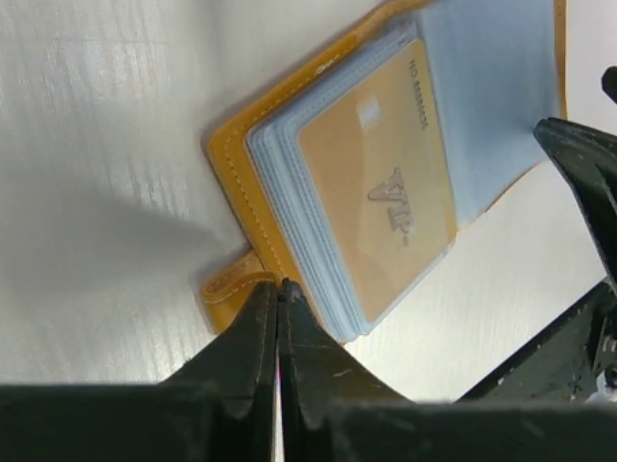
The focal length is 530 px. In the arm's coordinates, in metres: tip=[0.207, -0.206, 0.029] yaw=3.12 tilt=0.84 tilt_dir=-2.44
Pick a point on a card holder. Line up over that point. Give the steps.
Card holder: at (481, 29)
Where the gripper would land: (246, 277)
Error right in the image ≈ 0.092 m
Error up in the image ≈ 0.070 m
Image right, in the arm's axes = (cos(yaw), sin(yaw)) = (cos(3.12), sin(3.12)) = (-1.000, 0.022)
Image up, in the arm's axes = (-sin(yaw), cos(yaw)) = (-0.022, -1.000)
Move = error right × image right + error up × image up = 0.092 × (-1.000, 0.022) + 0.070 × (-0.022, -1.000) = (-0.094, -0.068) m
New position = tip + move = (0.207, -0.206) + (-0.094, -0.068) = (0.113, -0.274) m
Length of the move = √((-0.094)² + (-0.068)²) = 0.116 m
Lined up before the move (within 0.02 m)? 0.116 ≥ 0.02, so no
